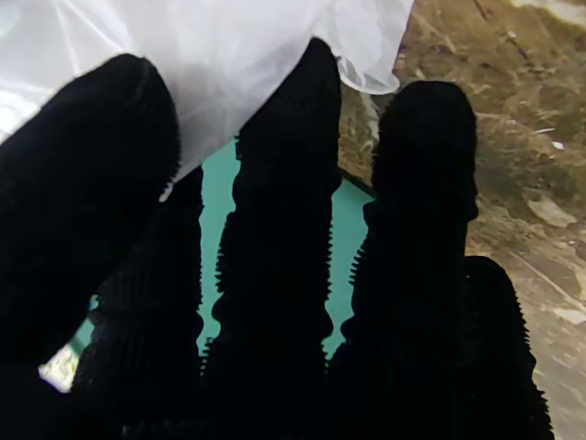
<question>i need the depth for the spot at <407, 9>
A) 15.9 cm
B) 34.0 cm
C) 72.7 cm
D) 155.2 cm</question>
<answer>A</answer>
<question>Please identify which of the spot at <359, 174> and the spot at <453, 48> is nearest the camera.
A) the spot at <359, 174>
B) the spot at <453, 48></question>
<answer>B</answer>
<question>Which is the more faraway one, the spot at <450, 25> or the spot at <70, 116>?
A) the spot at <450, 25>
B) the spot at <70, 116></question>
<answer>A</answer>
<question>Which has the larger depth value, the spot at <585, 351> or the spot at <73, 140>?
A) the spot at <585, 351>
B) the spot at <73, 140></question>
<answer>A</answer>
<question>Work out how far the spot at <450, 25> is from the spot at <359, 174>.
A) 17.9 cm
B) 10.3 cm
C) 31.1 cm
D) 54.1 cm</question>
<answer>B</answer>
